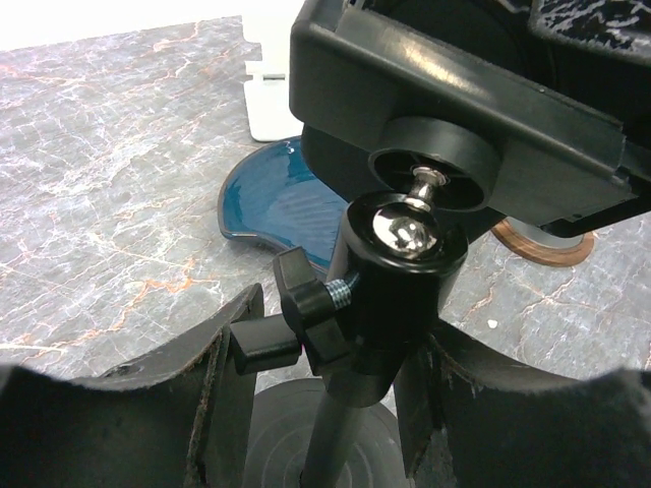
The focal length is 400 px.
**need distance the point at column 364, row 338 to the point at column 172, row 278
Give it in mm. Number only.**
221

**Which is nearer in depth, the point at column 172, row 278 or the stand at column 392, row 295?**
stand at column 392, row 295

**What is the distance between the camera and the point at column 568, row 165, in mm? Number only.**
74

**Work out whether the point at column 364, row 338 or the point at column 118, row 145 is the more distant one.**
point at column 118, row 145

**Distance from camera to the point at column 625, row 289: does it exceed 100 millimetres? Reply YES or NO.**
YES

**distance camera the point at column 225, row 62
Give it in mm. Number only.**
484

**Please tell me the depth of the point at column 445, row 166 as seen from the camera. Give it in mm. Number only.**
79

